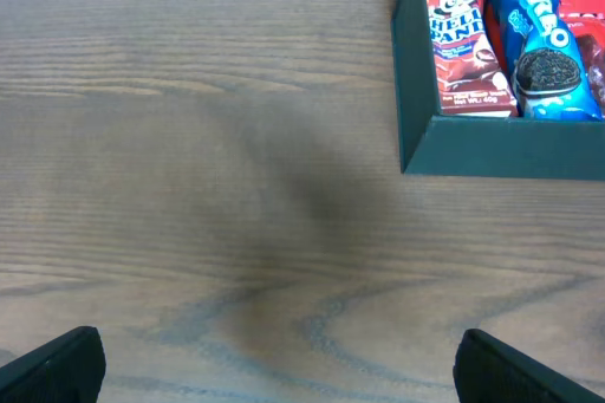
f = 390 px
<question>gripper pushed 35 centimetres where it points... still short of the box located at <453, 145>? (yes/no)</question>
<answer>No.</answer>
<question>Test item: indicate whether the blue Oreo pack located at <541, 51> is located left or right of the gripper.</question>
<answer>Right.</answer>
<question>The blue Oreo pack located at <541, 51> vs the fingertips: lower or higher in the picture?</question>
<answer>Higher.</answer>
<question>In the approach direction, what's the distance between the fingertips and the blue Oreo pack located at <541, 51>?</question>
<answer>8.8 inches.</answer>
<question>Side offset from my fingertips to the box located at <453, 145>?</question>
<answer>Right by 5.1 inches.</answer>
